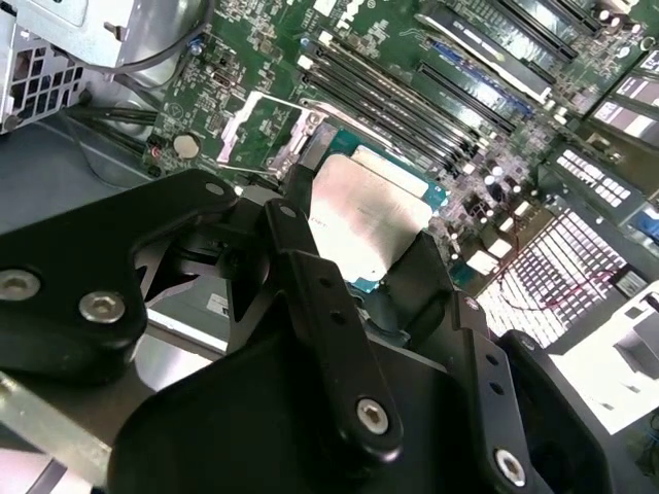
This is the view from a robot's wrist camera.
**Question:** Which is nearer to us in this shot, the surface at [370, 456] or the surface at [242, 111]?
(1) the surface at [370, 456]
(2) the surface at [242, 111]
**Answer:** (1) the surface at [370, 456]

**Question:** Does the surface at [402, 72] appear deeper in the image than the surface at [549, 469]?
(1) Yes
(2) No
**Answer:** (1) Yes

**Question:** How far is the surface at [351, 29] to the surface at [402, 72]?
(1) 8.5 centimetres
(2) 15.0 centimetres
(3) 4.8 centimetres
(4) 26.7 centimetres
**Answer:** (3) 4.8 centimetres

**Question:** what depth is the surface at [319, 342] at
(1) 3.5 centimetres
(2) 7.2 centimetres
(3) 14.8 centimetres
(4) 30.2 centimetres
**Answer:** (2) 7.2 centimetres

